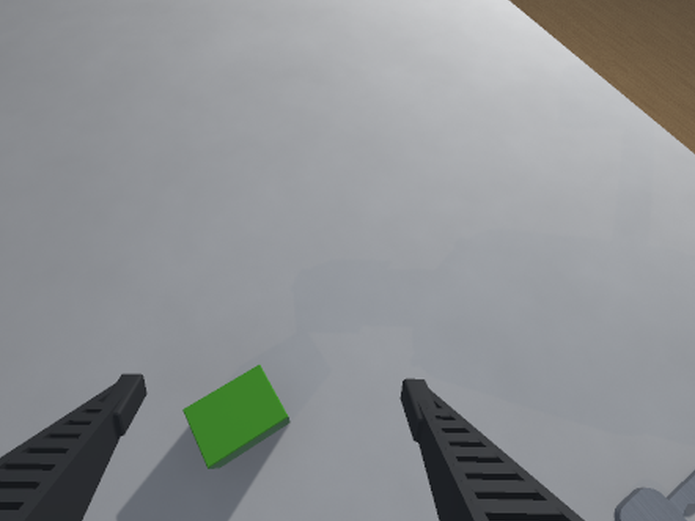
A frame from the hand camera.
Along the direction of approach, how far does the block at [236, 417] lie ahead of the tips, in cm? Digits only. 2.2
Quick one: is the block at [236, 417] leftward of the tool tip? Yes
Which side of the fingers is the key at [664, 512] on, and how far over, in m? right: 0.168
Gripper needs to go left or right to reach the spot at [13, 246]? left
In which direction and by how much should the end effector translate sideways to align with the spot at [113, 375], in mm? left: 89
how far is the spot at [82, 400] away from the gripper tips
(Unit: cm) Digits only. 12.3
